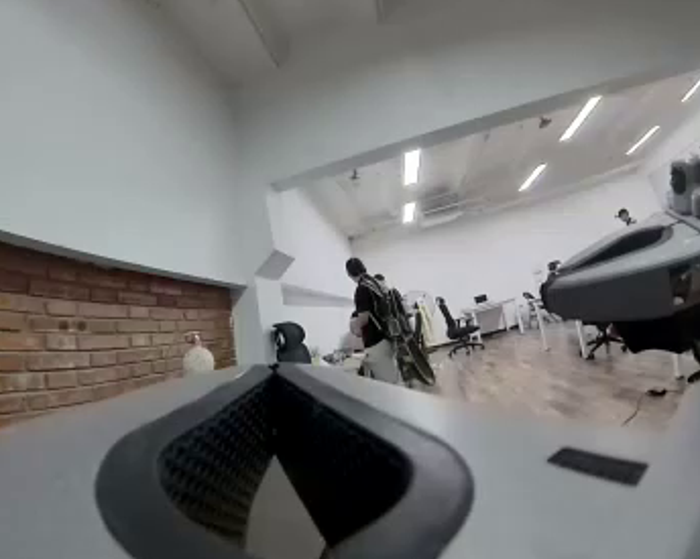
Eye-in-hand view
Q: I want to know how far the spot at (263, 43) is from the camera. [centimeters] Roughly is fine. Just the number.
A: 180
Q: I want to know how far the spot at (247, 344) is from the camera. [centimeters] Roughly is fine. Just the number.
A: 188
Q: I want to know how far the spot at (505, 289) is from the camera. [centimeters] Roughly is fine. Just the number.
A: 612
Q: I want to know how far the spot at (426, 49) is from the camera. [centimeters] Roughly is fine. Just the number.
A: 193
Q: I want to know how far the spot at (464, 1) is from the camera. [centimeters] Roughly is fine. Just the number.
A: 188
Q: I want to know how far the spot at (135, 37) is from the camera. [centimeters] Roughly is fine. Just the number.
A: 99
